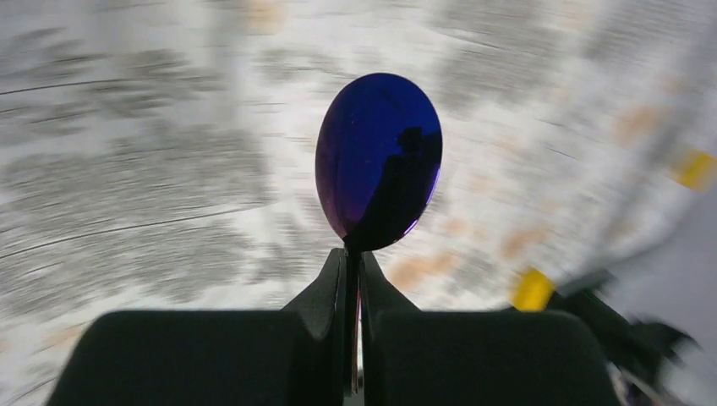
How wide does the dark purple utensil measure in mm? Just the number.

38

When you look at this photo, can you tell me which of the two, the cloth or the dark purple utensil, is positioned farther away from the camera that took it?

cloth

